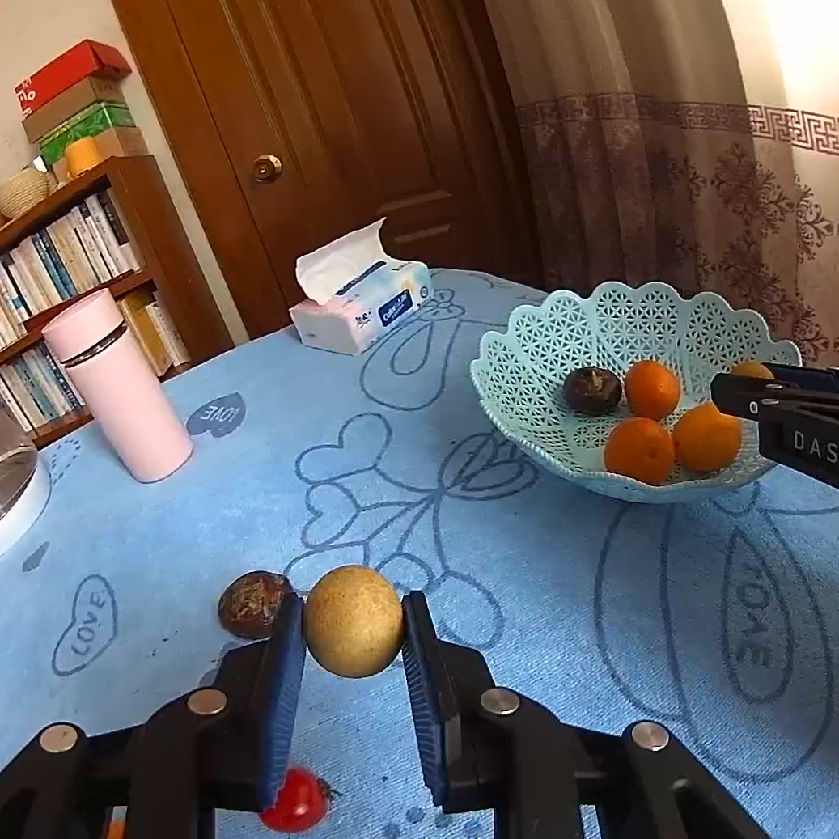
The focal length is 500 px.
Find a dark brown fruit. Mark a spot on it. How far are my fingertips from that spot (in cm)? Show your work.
Where the fingertips would meet: pixel (352, 608), depth ≈ 13.1 cm
Dark brown fruit: pixel (247, 604), depth ≈ 24.5 cm
Ahead = object depth − fingertip depth = 24.5 − 13.1 = 11.4 cm
Right of the fingertips ≈ -5.4 cm
Down from the fingertips ≈ 2.9 cm
Straight-line distance = √(ahead² + right² + down²) = √(11.4² + (-5.4)² + 2.9²) = 12.9 cm
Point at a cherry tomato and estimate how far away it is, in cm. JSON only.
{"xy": [301, 802], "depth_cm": 16.0}
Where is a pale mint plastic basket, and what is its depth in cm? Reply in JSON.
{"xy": [616, 327], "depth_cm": 32.2}
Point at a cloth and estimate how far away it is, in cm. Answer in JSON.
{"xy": [737, 619], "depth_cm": 16.8}
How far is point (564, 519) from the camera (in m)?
0.249
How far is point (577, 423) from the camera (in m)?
0.301
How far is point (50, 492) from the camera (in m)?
0.451
